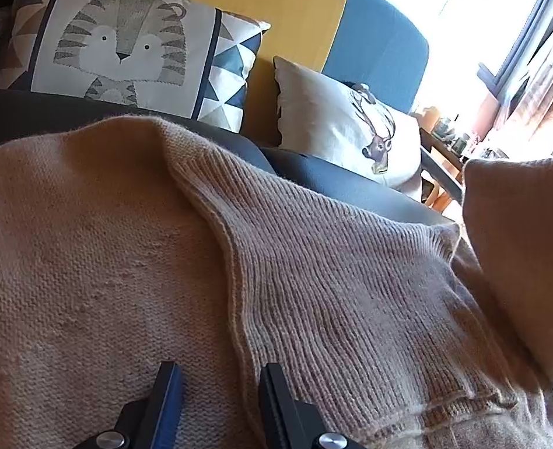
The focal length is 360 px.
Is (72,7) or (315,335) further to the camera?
(72,7)

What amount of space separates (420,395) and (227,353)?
0.101 m

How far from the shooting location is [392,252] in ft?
0.784

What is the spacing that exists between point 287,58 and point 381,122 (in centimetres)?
28.2

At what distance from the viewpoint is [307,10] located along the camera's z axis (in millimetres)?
780

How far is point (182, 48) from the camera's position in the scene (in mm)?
608

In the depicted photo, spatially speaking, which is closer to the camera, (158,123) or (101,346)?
(101,346)

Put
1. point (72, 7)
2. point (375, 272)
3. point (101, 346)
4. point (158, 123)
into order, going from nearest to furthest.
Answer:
point (101, 346) < point (158, 123) < point (375, 272) < point (72, 7)

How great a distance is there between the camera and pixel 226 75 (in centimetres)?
66.9

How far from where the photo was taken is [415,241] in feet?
0.872

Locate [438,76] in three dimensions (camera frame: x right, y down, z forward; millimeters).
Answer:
(724, -661, 1362)

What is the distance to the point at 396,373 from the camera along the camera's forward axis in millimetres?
153

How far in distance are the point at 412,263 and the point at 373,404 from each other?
0.135m

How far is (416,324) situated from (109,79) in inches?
24.21

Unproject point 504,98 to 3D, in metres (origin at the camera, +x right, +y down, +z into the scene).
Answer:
(1.215, -0.695, 1.522)

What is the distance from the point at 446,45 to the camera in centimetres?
132.8

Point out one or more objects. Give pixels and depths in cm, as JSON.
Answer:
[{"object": "tiger cushion", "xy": [123, 45], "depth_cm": 55.5}, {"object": "deer cushion", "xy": [350, 127], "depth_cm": 79.9}, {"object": "beige knit sweater", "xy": [41, 279], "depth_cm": 11.5}]

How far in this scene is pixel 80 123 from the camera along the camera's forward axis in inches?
9.24
